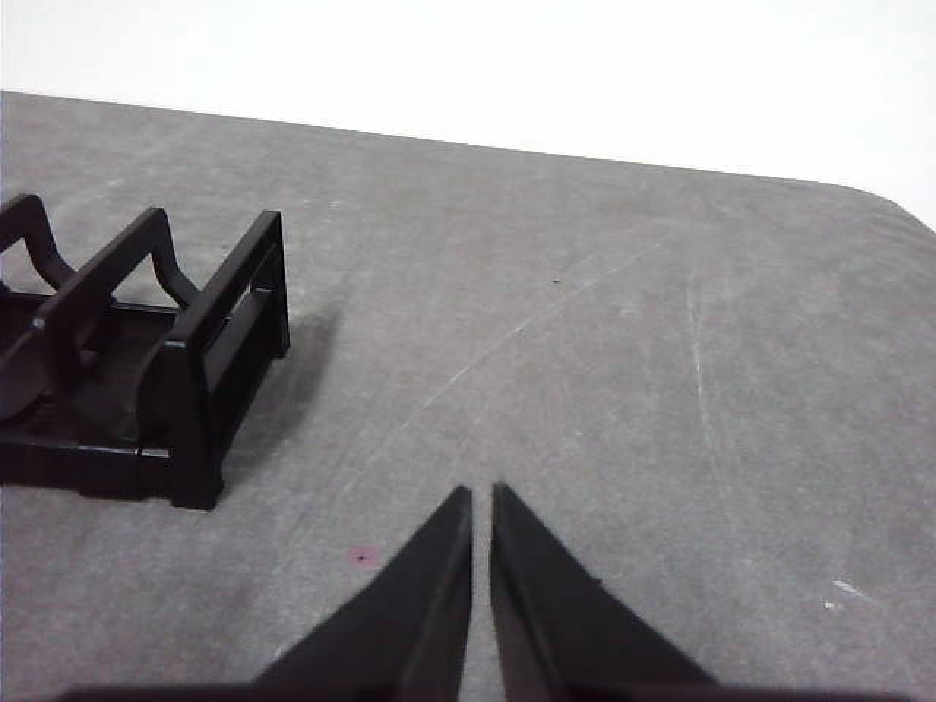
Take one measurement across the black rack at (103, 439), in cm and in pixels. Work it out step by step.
Physical size ≈ 12.9 cm
Opposite edges: (129, 497), (149, 209)
Apparent size = sqrt((149 - 129)^2 + (497 - 209)^2) = 289 px
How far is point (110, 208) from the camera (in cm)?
47.2
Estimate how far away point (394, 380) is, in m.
0.343
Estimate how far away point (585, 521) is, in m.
0.277
